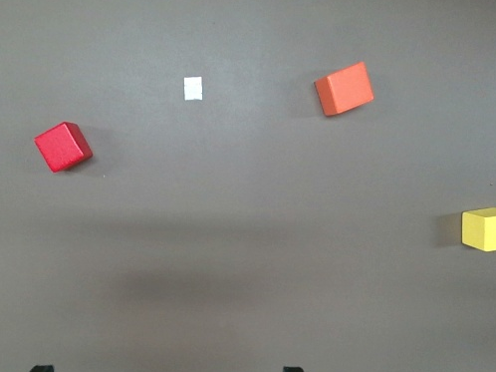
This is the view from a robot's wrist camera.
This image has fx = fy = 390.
Q1. After a 180-degree roll of the camera about its lens axis, is the yellow cube at (484, 225) pictured to the left or right of the red block at (64, 146)?
A1. Left

Q2. Which of the image's two halves, right or left, should you print if you want the yellow cube at (484, 225) out of the print?
A2. Left

Q3. If a horizontal line swept down the image from its top edge, which would it touch first, the red block at (64, 146) or the yellow cube at (484, 225)?
A3. The red block

Q4. Splitting the image down the middle, would the right piece hold more or less of the red block at (64, 146) than the left piece?
A4. Less

Q5. If this image loads line by line from the bottom up, which of the yellow cube at (484, 225) or the red block at (64, 146) appears on screen first?
A5. The yellow cube

